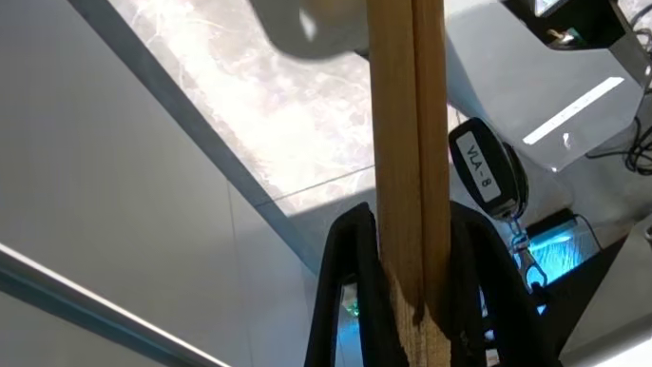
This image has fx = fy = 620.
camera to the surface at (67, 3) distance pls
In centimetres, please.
Approximately 70.7 centimetres.
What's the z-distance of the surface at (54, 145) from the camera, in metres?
Its depth is about 0.562 metres.
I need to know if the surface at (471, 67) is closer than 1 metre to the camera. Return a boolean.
True
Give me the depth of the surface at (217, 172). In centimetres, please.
94.5 centimetres or so.
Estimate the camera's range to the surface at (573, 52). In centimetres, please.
About 63.1 centimetres from the camera.
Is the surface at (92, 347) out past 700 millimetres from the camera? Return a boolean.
False
